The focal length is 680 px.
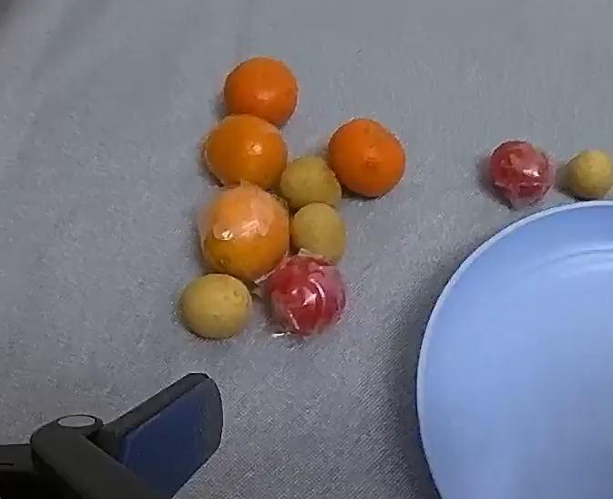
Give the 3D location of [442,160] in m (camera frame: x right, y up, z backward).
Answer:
(0.070, 0.046, -0.345)

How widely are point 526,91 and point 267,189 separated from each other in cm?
16.8

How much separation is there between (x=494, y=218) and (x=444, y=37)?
0.469 feet

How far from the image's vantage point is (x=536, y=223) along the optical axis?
283 millimetres

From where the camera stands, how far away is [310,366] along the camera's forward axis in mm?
276

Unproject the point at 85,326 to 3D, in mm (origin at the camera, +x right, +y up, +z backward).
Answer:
(-98, -34, -287)

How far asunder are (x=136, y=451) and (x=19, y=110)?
32.0cm

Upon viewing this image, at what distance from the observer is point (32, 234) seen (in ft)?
1.04

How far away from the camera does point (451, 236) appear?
31.7 cm

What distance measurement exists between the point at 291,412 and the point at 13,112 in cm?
24.3

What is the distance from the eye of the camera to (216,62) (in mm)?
388

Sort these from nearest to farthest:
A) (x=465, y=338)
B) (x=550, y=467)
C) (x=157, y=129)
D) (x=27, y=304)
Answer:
(x=550, y=467), (x=465, y=338), (x=27, y=304), (x=157, y=129)

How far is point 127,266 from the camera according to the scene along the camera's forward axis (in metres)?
0.31

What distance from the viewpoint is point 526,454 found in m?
0.25

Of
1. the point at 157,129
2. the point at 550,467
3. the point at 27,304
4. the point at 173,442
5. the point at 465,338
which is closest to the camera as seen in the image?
the point at 173,442

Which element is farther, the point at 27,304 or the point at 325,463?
the point at 27,304

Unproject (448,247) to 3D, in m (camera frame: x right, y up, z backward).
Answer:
(0.066, 0.001, -0.313)

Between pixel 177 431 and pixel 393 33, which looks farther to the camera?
pixel 393 33

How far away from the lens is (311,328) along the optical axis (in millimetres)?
272

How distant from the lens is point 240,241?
0.928ft

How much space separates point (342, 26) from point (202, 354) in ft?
0.76

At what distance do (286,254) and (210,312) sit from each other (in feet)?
0.15
